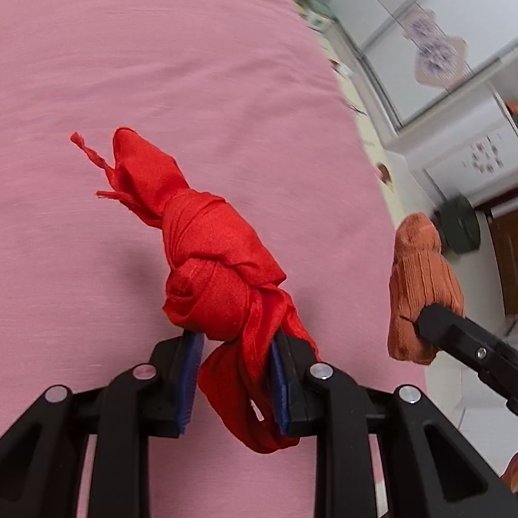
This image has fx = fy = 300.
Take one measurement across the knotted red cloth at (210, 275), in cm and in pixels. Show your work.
Real size: about 4.0 cm
Opposite edges: (164, 300), (265, 247)
Size in pixels = sqrt((265 - 164)^2 + (300 - 247)^2) = 114 px
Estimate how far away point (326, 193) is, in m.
0.396
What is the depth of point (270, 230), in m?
0.340
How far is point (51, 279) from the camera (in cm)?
23.9
